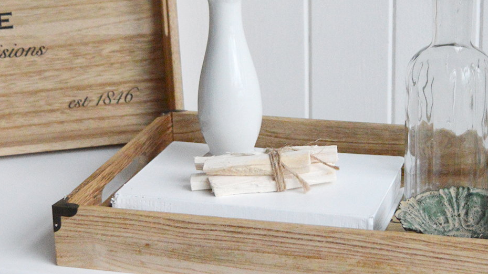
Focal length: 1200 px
**Tell me the actual length of the driftwood bundle. (Unit: mm) Tell me briefly.**
Maybe 111 mm.

**What length does the white driftwood stick at <311, 149> have? (Unit: mm) Answer in a sentence.**
That's around 112 mm.

**Please estimate the real-world length of the white book, taking its longest visible dimension. (Unit: mm) Tell me briefly.**
Maybe 212 mm.

**How far away does the wooden tray at <317, 243> sit from the point where this was shot? (Unit: mm) Tell me briefly.**
About 841 mm from the camera.

**Let me know the depth of the driftwood bundle. (Unit: mm) Tell me briefly.**
Depth: 910 mm.

